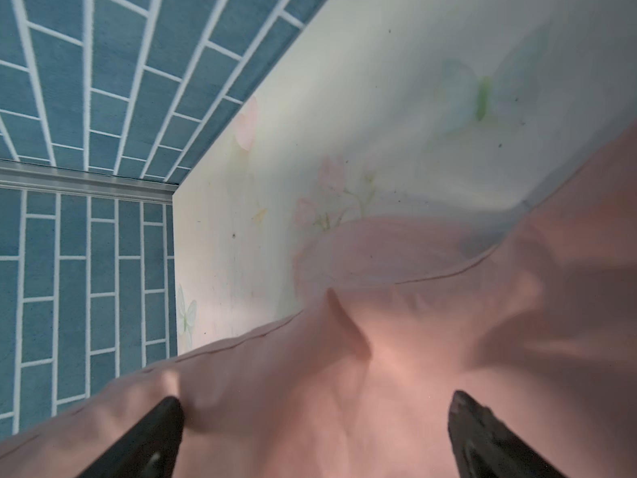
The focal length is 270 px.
closer to viewer point column 32, row 338 vs point column 460, row 265: Point column 460, row 265.
sensor-to-point column 140, row 422 distance: 2.9 inches.
point column 564, row 110 depth: 4.0 inches.
distance from camera to point column 446, row 256: 5.2 inches.
point column 111, row 270 depth estimate: 18.9 inches.
distance from camera to point column 341, row 241: 7.2 inches.
3D distance between point column 32, row 338 and point column 341, row 241: 20.7 inches.
